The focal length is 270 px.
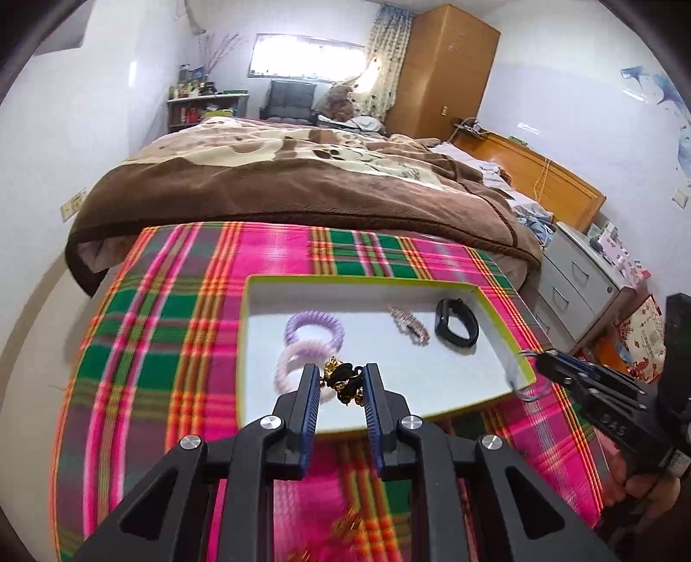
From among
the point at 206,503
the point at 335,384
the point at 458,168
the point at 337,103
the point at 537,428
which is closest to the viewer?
the point at 206,503

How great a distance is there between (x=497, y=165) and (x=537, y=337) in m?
1.67

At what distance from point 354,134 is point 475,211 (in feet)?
2.85

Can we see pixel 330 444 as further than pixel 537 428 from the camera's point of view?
No

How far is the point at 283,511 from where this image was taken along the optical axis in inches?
5.23

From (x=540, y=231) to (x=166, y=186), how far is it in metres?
1.43

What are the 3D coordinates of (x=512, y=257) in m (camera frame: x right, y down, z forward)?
(0.629, -0.167, 0.828)

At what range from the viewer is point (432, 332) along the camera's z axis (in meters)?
0.28

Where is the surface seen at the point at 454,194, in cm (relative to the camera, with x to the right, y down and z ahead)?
(44.0, -42.4, 91.4)

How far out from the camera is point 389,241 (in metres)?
0.41

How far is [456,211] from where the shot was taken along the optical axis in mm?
789

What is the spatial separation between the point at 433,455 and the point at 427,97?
2405 mm

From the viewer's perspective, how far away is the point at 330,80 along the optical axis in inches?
79.32

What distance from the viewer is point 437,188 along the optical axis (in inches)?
37.67

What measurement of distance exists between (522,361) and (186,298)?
1.209 feet

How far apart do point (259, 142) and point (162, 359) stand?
0.91 meters

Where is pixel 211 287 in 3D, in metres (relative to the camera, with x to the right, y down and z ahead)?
(-0.142, -0.017, 0.264)

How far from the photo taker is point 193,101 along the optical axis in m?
1.65

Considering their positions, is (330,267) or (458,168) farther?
(458,168)

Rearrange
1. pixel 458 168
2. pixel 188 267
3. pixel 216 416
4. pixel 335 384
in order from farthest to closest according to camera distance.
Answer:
pixel 458 168, pixel 188 267, pixel 216 416, pixel 335 384

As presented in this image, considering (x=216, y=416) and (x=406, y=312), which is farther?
(x=406, y=312)

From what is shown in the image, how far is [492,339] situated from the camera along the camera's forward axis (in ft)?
0.94

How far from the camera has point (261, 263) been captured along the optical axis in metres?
0.31
